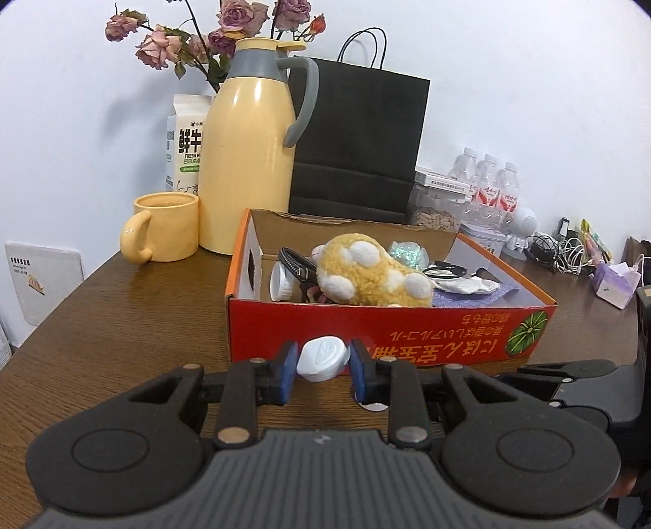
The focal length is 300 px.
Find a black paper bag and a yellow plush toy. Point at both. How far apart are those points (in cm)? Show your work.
Black paper bag: at (358, 145), depth ~ 50.9 cm
Yellow plush toy: at (356, 270), depth ~ 23.1 cm
Offset across the image ~ 22.7 cm
Depth offset = 50.9 - 23.1 = 27.8 cm
Total distance = sqrt(offset across the image**2 + depth offset**2) = sqrt(22.7**2 + 27.8**2) = 35.9 cm
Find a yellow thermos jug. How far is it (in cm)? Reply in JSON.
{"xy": [252, 125], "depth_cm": 35.0}
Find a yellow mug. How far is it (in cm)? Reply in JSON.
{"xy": [161, 232], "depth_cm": 35.2}
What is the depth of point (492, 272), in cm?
37.0
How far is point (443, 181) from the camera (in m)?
0.494
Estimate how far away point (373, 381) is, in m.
0.099
